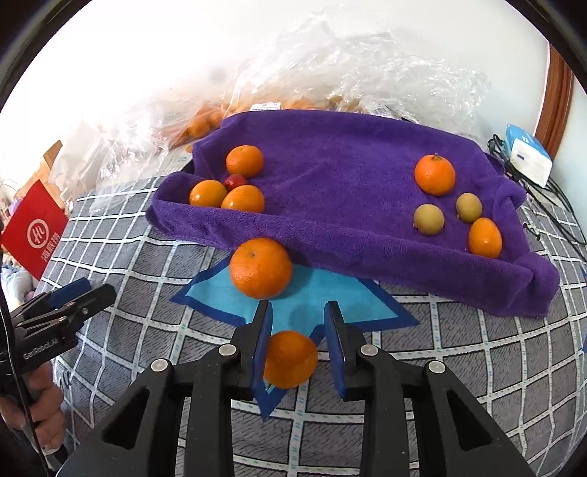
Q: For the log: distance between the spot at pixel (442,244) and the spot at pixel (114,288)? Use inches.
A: roughly 11.3 in
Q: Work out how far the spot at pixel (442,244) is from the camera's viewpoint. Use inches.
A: The spot at pixel (442,244) sits about 6.0 in away.
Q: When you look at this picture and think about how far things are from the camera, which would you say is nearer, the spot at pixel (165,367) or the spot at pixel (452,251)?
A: That's the spot at pixel (165,367).
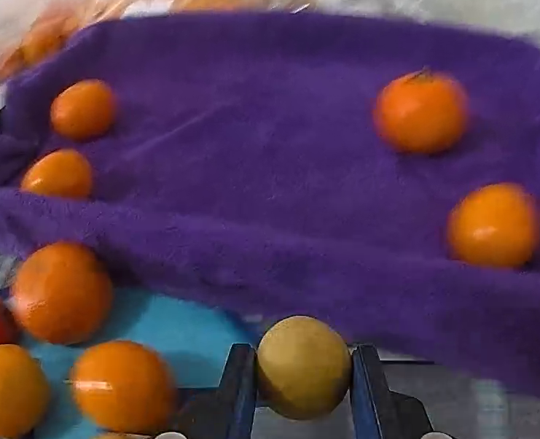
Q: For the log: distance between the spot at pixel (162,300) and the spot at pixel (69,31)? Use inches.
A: roughly 13.6 in
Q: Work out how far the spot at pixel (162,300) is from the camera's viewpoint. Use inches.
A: The spot at pixel (162,300) sits about 6.7 in away.
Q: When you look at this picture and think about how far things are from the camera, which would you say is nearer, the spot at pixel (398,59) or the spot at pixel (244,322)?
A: That's the spot at pixel (244,322).
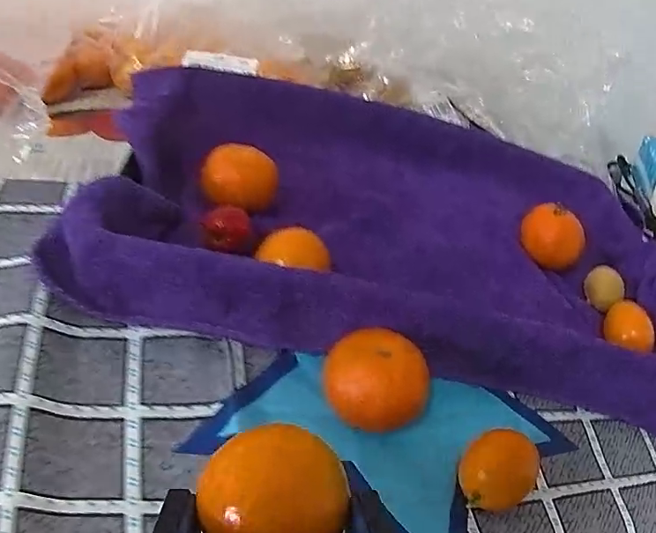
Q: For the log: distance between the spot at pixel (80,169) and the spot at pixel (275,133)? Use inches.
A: roughly 5.0 in
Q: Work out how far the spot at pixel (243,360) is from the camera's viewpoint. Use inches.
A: The spot at pixel (243,360) sits about 8.4 in away.
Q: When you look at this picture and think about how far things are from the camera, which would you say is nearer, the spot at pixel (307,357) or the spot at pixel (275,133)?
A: That's the spot at pixel (307,357).
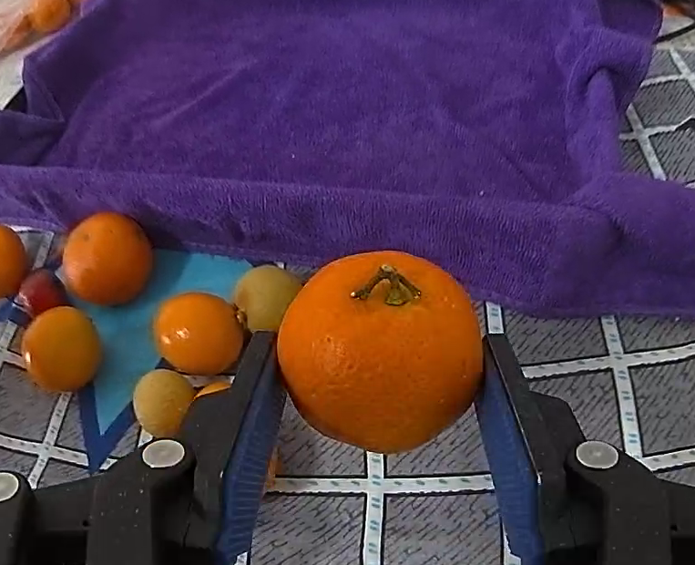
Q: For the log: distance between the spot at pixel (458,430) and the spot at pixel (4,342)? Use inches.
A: roughly 7.8 in
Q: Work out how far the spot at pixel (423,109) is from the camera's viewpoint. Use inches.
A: The spot at pixel (423,109) sits about 10.2 in away.
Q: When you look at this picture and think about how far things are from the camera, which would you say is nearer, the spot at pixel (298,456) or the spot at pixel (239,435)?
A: That's the spot at pixel (239,435).
